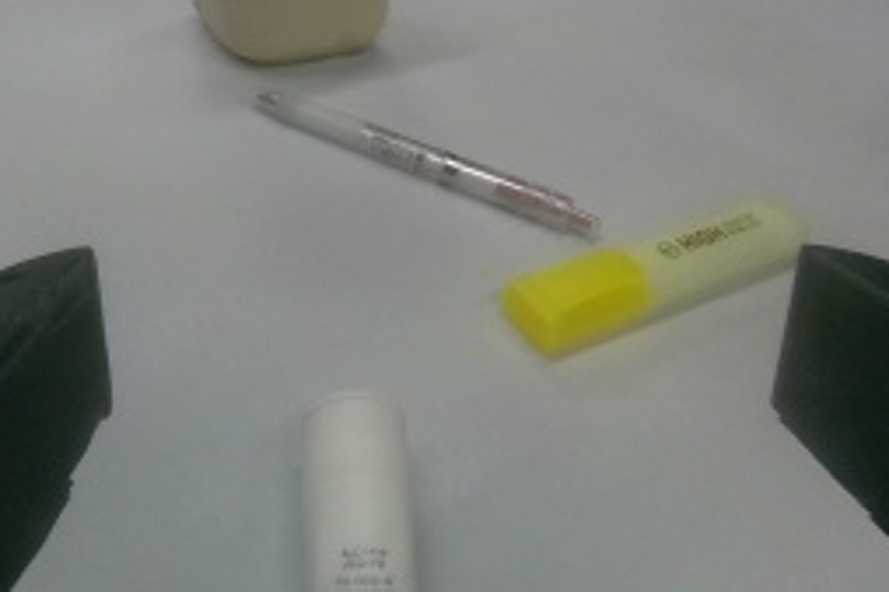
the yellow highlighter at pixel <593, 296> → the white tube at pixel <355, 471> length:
4 inches
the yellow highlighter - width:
1 inch
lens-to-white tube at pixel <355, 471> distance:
6 inches
